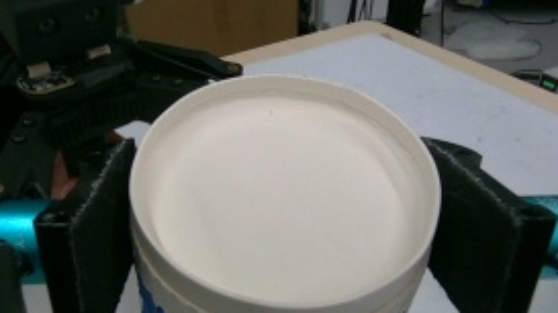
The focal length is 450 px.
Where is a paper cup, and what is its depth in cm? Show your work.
Location: (285, 189)
Edges: (137, 257), (426, 257)
Size in pixels = 426 - 137 = 289 px
True size ≈ 5.1 cm
Depth = focal length · true size / size in pixels = 450 · 5.1 / 289 = 7.9 cm
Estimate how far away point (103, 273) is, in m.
0.081
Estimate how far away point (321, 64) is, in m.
0.555
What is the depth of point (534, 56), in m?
1.969
